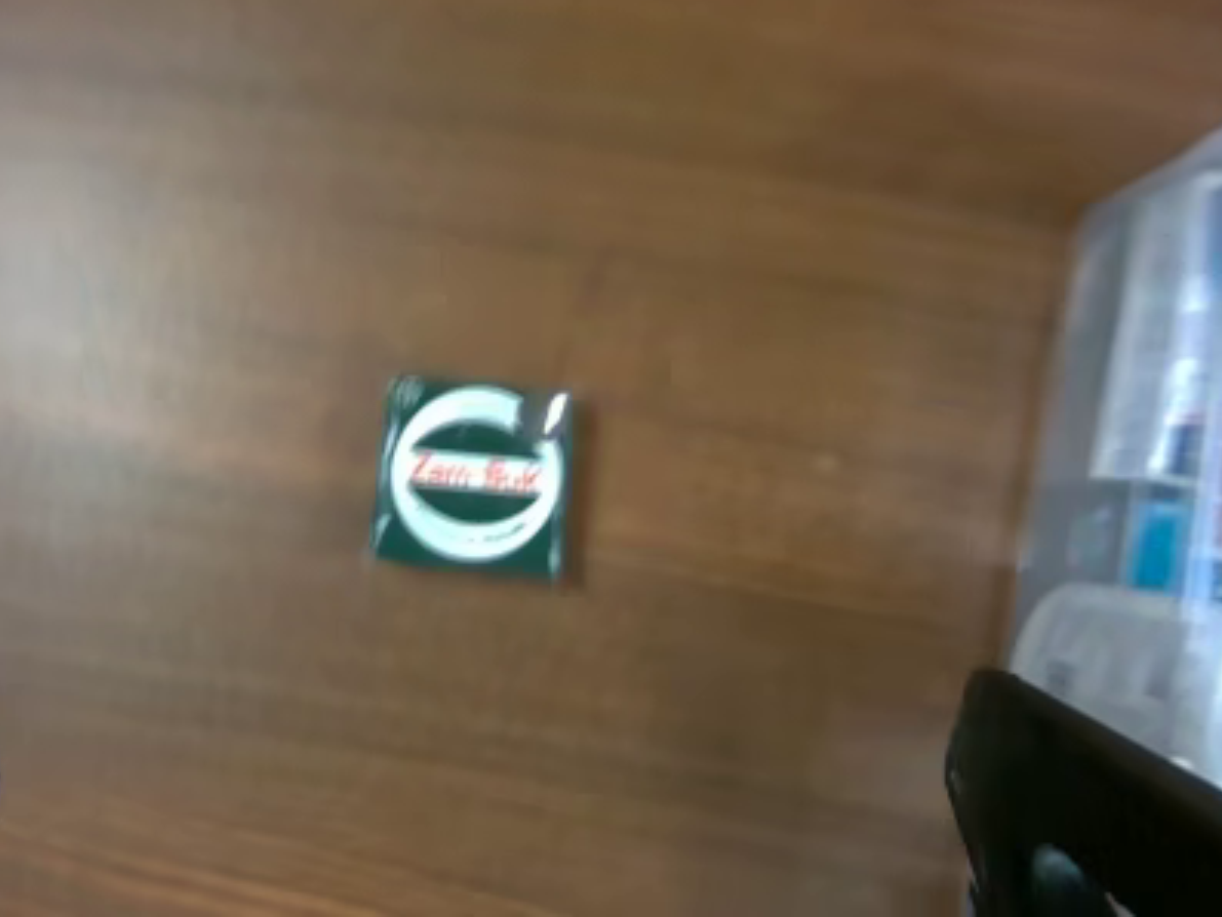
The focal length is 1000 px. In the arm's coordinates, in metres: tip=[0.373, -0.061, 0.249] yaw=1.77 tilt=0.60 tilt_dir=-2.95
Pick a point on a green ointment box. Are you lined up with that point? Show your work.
Green ointment box: pixel (478, 469)
Spot straight below the gripper: (470, 570)
Gap right in the image ≈ 0.002 m
Gap up in the image ≈ 0.035 m
Image right, in the arm's axes = (cos(yaw), sin(yaw)) = (cos(1.77), sin(1.77)) = (-0.198, 0.980)
Image up, in the arm's axes = (-sin(yaw), cos(yaw)) = (-0.980, -0.198)
Move = gap right × image right + gap up × image up = 0.002 × (-0.198, 0.980) + 0.035 × (-0.980, -0.198) = (-0.035, -0.005) m
New position = tip + move = (0.373, -0.061) + (-0.035, -0.005) = (0.338, -0.066) m
Length of the move = √((-0.035)² + (-0.005)²) = 0.035 m
Lined up (within 0.02 m)? 0.035 ≥ 0.02, so no
